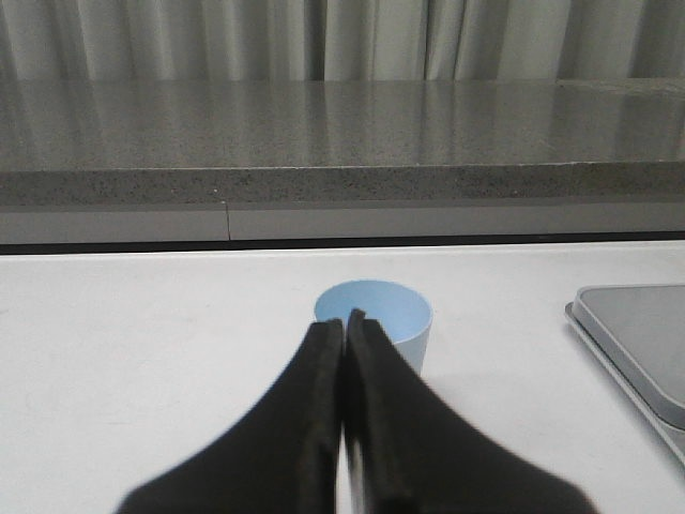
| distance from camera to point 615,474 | 31.4 cm |
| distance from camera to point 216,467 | 6.4 cm |
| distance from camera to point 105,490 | 30.6 cm |
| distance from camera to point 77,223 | 57.3 cm |
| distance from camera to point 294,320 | 46.4 cm |
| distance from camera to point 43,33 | 105.6 cm |
